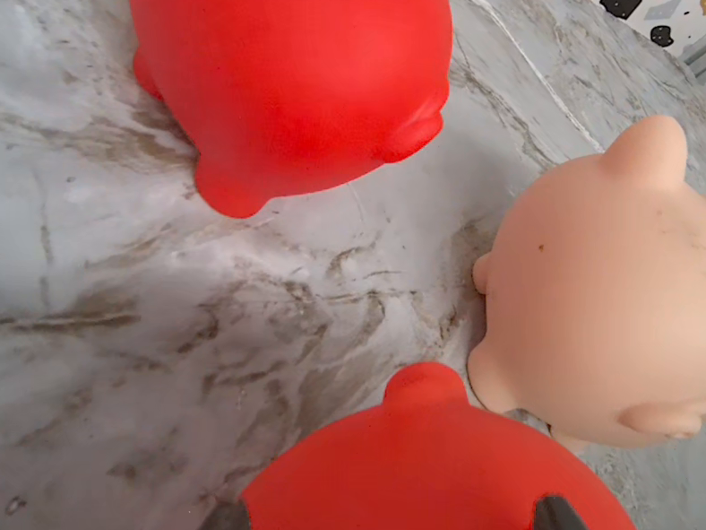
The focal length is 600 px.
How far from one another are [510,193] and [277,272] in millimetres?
171

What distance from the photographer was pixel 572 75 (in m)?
0.475

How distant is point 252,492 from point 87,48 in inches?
6.64

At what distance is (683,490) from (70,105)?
0.332 metres

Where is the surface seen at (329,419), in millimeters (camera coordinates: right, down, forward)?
(-7, 48, 217)

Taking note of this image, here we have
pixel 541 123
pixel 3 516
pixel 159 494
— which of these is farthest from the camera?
pixel 541 123

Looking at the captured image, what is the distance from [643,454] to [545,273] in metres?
0.142

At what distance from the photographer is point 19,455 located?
0.163m

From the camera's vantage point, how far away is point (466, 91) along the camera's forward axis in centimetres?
36.4

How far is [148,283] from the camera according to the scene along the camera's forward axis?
7.83 inches

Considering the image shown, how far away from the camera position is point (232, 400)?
20.0cm

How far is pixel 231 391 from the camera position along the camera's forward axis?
201 mm

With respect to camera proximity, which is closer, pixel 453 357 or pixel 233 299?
pixel 233 299

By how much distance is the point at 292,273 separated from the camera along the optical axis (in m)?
0.232

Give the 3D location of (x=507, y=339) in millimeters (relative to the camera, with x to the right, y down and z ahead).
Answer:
(63, 27, 245)

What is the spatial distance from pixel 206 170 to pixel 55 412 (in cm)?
8.4

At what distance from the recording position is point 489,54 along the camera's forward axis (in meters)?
0.405

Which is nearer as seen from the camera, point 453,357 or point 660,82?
point 453,357

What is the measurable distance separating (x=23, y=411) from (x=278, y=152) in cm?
9.2

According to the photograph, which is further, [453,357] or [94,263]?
[453,357]

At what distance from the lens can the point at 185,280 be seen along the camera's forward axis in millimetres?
207

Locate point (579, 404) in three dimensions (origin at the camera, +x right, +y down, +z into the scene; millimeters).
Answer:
(85, 48, 227)

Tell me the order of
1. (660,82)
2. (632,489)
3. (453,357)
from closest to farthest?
(453,357)
(632,489)
(660,82)
